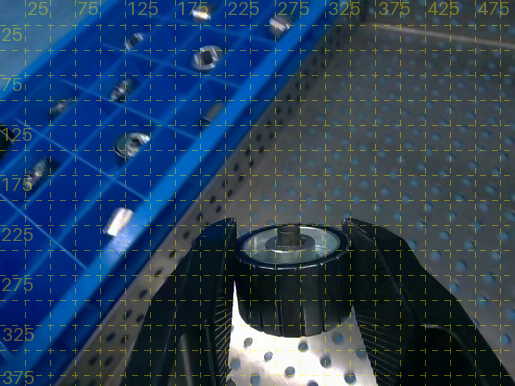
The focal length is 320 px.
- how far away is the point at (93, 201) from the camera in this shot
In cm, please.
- 24.3 cm
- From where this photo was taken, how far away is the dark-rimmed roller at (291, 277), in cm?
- 7.6 cm
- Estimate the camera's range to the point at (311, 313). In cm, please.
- 7.8 cm
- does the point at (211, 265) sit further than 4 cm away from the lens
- Yep
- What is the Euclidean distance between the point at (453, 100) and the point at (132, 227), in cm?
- 30.2 cm
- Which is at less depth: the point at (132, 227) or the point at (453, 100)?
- The point at (132, 227)
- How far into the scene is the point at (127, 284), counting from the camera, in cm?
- 20.9 cm
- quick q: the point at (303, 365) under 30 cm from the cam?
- Yep
